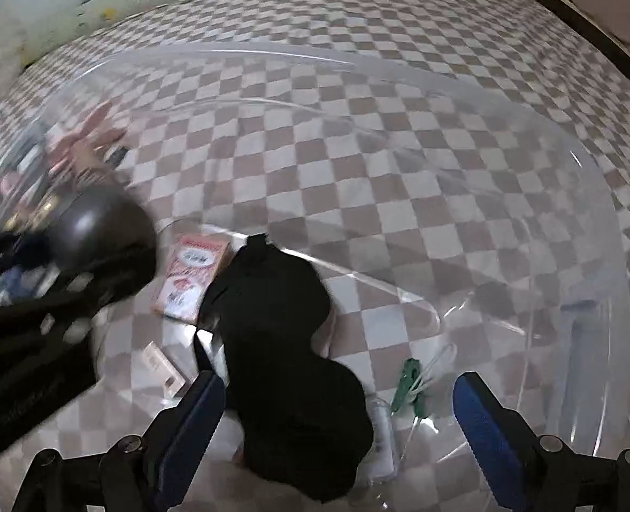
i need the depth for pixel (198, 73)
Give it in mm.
Its depth is about 505 mm.
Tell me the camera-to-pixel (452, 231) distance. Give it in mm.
Its depth is about 330 mm.
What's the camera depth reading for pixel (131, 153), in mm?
It's about 424 mm away.
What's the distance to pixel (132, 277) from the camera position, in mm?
118 mm, roughly.
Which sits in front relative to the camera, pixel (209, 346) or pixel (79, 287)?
Closer: pixel (79, 287)
